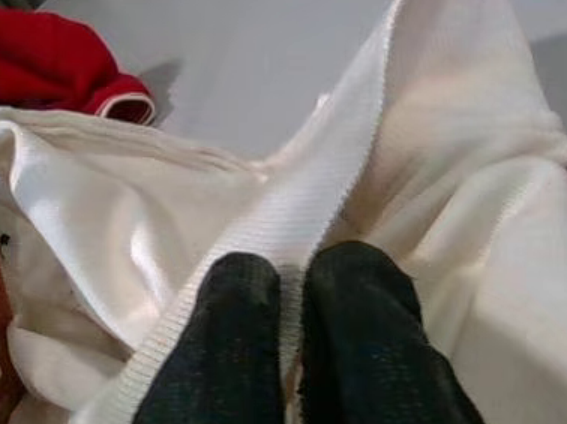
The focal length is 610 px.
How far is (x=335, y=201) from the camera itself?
114mm

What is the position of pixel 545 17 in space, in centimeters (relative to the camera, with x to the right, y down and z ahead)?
(8.3, -6.3, 19.8)

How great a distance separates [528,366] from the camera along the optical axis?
0.324ft

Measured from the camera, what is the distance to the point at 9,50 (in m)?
0.317

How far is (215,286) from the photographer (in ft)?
0.280

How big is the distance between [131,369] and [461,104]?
0.092 meters

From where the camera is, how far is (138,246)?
0.153m

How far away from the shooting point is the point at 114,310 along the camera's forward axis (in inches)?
5.72

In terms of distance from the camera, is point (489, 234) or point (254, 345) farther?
point (489, 234)

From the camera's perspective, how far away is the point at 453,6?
5.53 inches

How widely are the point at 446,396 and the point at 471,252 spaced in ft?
0.209

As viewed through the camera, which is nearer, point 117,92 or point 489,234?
point 489,234

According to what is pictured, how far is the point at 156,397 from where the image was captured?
65 mm

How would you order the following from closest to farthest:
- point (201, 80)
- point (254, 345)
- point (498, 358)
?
point (254, 345) → point (498, 358) → point (201, 80)

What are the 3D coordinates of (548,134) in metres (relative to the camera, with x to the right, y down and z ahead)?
(0.060, -0.018, 0.142)

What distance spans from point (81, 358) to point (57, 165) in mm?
53

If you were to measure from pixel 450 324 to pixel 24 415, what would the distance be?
12.3cm

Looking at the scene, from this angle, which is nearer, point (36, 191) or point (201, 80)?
point (36, 191)

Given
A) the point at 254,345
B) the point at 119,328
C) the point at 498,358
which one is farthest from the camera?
the point at 119,328

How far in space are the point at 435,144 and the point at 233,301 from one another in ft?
0.238

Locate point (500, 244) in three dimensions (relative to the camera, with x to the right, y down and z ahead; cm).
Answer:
(4.2, 0.6, 11.9)

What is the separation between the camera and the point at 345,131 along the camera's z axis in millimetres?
125

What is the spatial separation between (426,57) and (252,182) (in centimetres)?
7.3
